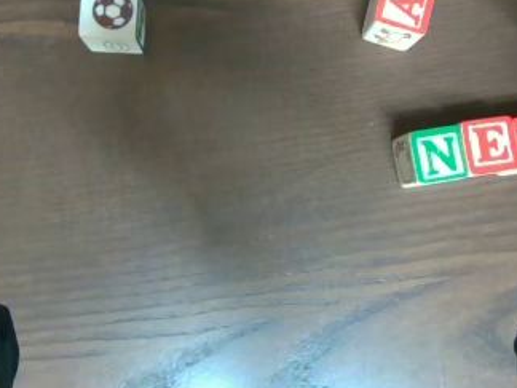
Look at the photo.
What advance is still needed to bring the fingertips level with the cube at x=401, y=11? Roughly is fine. 22cm
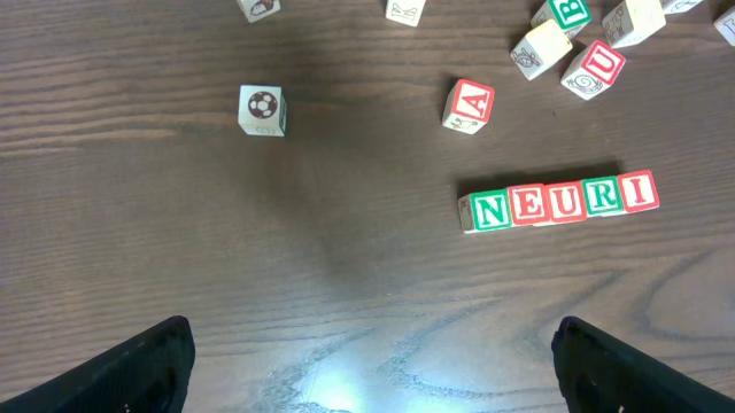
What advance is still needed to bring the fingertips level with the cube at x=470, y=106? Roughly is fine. 22cm
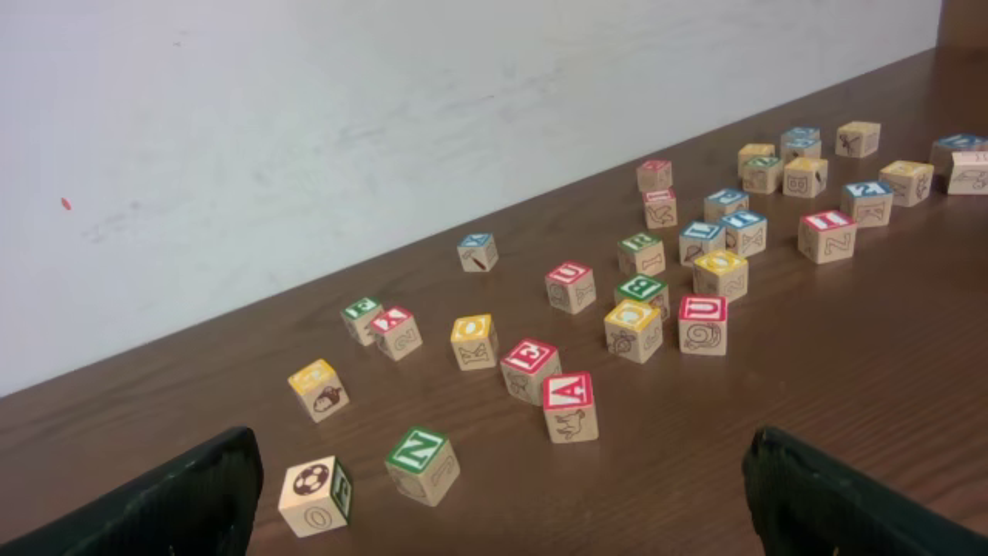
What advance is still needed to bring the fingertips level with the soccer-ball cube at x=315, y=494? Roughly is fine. 13cm
